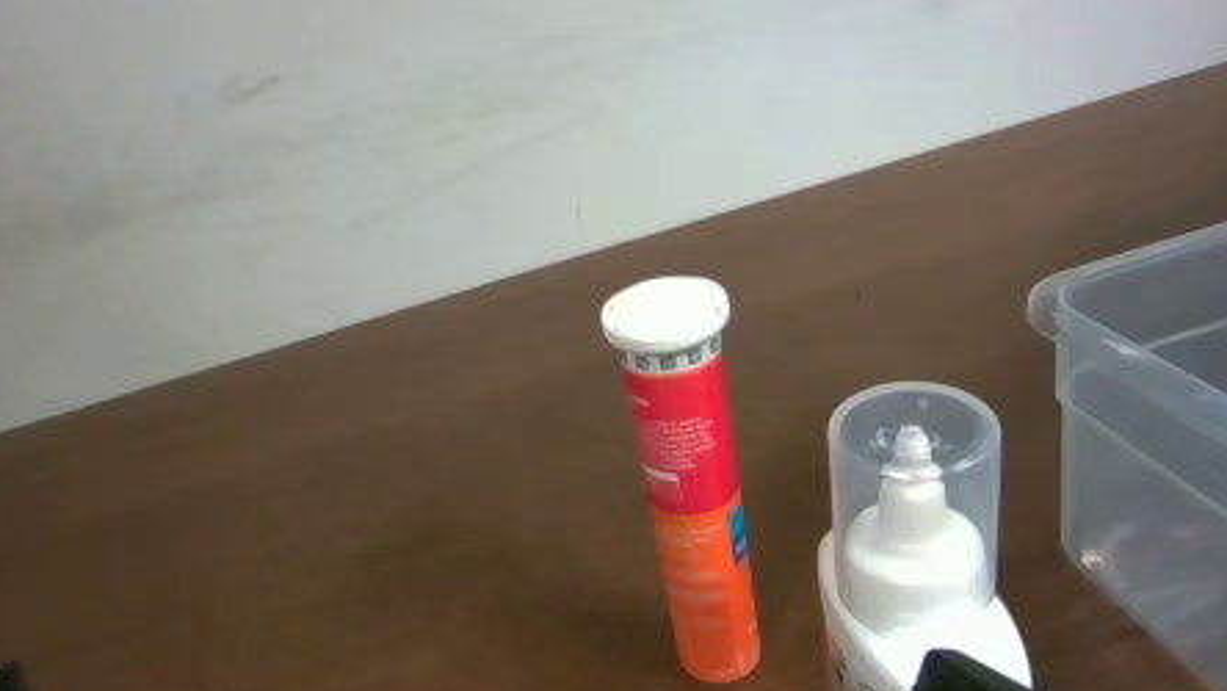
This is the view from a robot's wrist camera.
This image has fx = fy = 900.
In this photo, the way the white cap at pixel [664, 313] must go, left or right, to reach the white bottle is right.
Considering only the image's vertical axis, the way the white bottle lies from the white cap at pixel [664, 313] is down.
